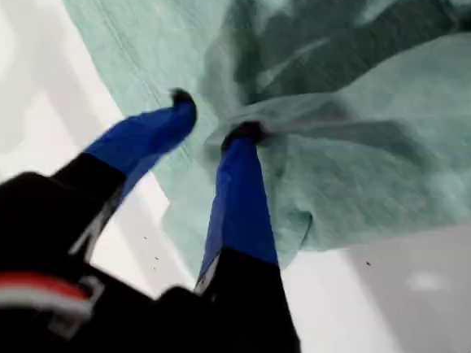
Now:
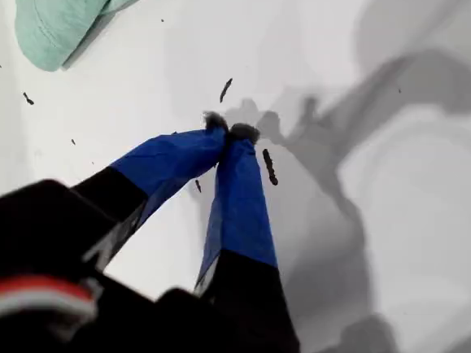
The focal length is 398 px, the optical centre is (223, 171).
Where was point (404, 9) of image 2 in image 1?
out of view
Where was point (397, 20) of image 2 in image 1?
out of view
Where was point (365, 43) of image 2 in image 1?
out of view
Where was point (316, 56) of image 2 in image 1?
out of view
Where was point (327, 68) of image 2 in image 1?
out of view
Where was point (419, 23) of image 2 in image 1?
out of view
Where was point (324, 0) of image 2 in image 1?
out of view
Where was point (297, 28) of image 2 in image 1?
out of view
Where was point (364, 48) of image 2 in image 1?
out of view
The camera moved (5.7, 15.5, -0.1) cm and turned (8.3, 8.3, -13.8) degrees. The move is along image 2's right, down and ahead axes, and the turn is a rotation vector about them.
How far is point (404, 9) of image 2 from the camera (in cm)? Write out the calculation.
Same point in image 1: out of view, so can't triangulate
Depth by eye ≈ 10.7 cm
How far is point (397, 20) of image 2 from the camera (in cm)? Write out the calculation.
Same point in image 1: out of view, so can't triangulate
Depth by eye ≈ 10.9 cm
